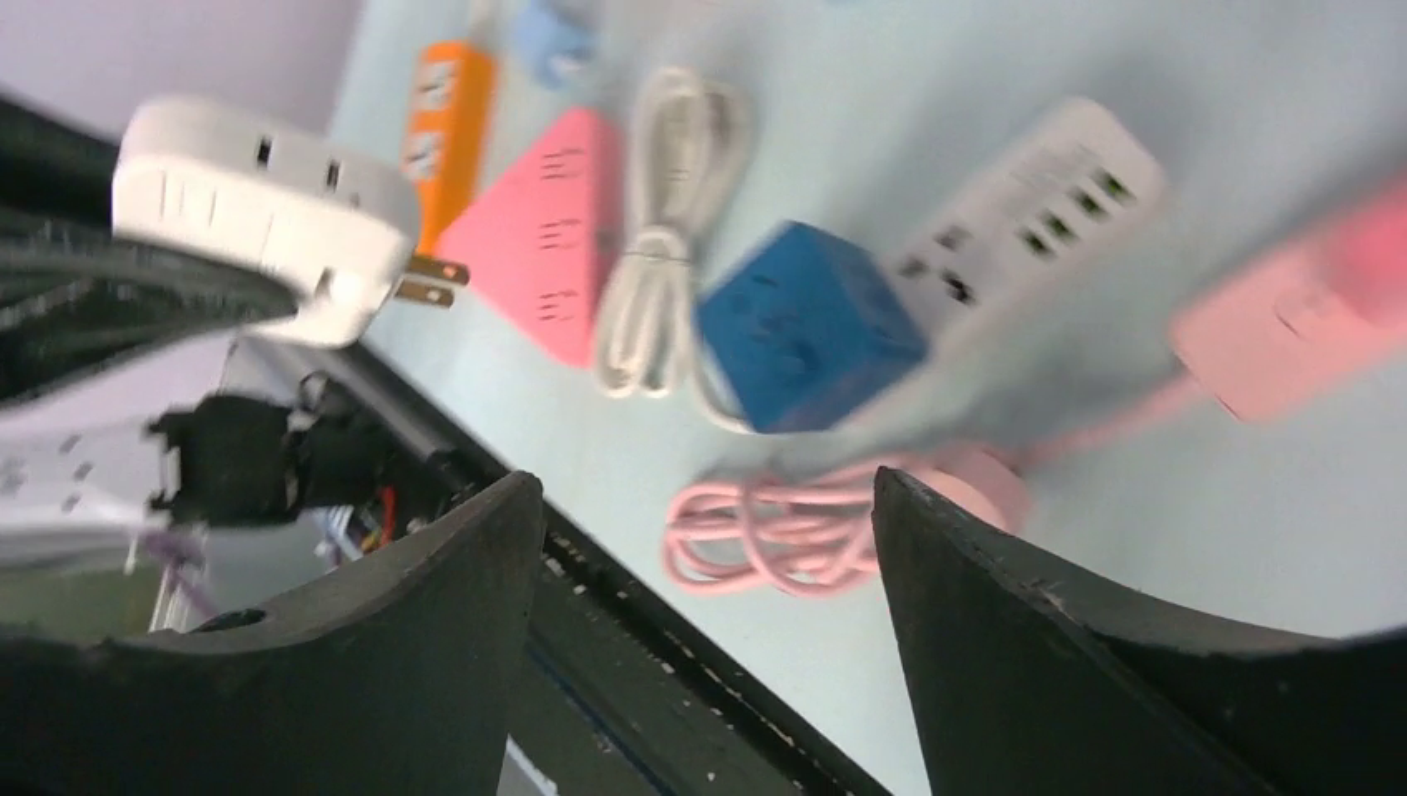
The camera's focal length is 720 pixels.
> how wide is the white power strip located at (1067,194), more than 3.7 inches? (yes/no)
No
> Using depth, how far is the white power strip located at (1067,194) from the blue plastic cube socket located at (808,330) (inches)? No need to be exact.
4 inches
